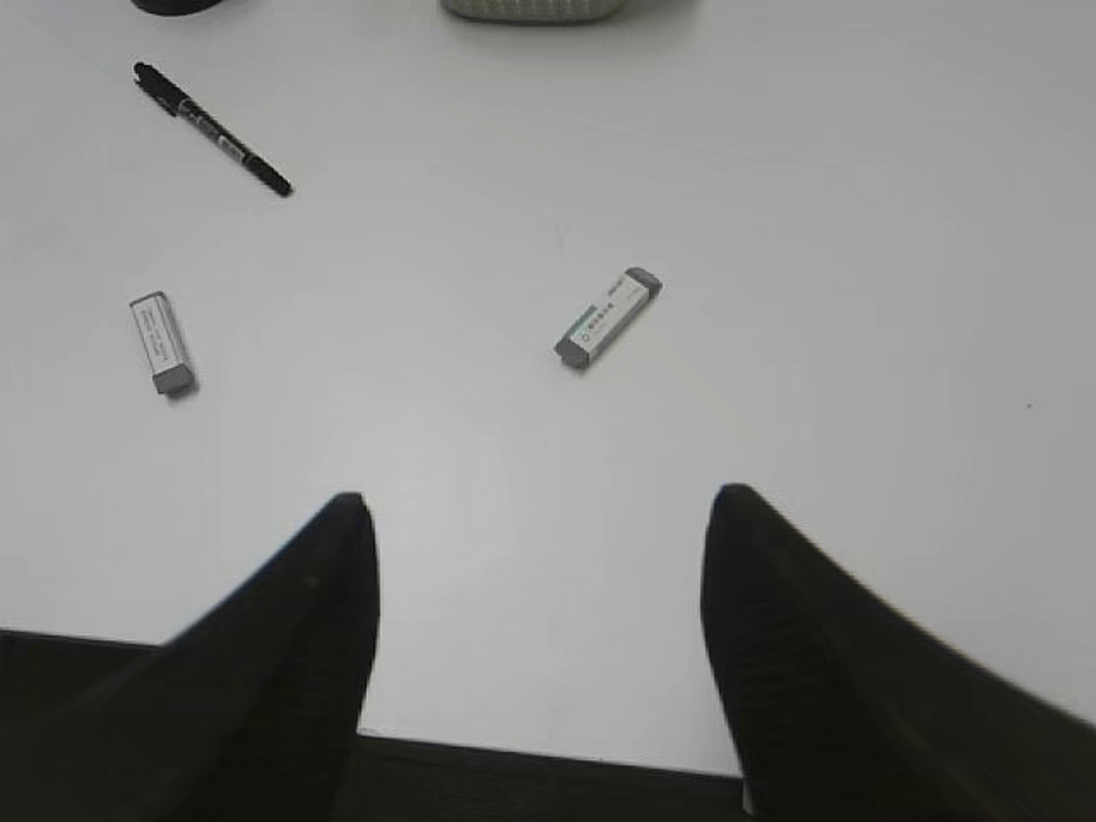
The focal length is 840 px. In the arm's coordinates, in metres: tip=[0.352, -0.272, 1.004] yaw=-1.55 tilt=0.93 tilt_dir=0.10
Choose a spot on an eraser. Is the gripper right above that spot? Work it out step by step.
Eraser: at (637, 286)
Spot straight below the gripper: (604, 728)
Error right in the picture ≈ 0.026 m
Error up in the picture ≈ 0.190 m
Picture right, in the arm's axes = (cos(yaw), sin(yaw)) = (cos(-1.55), sin(-1.55)) = (0.021, -1.000)
Picture up, in the arm's axes = (-sin(yaw), cos(yaw)) = (1.000, 0.021)
Move = error right * picture right + error up * picture up = 0.026 * (0.021, -1.000) + 0.190 * (1.000, 0.021) = (0.191, -0.022) m
New position = tip + move = (0.352, -0.272) + (0.191, -0.022) = (0.543, -0.294) m
Length of the move = sqrt(0.191^2 + (-0.022)^2) = 0.192 m
Lined up (within 0.02 m)? 0.192 >= 0.02, so no
